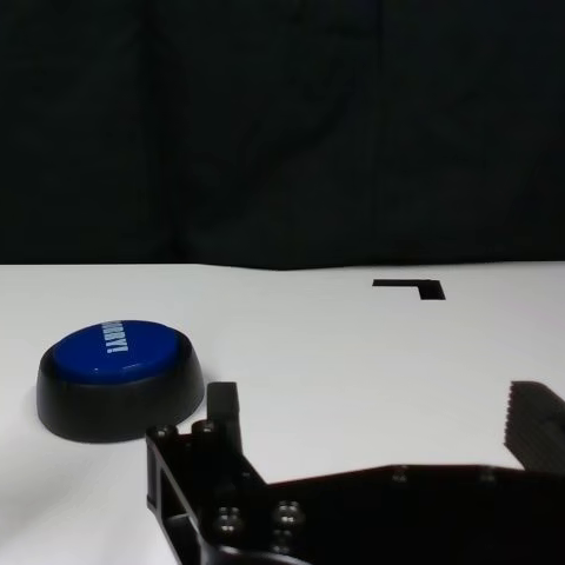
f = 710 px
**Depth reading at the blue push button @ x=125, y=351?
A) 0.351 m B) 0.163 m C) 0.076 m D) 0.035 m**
A) 0.351 m

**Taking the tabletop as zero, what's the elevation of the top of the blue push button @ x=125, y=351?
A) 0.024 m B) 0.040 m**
B) 0.040 m

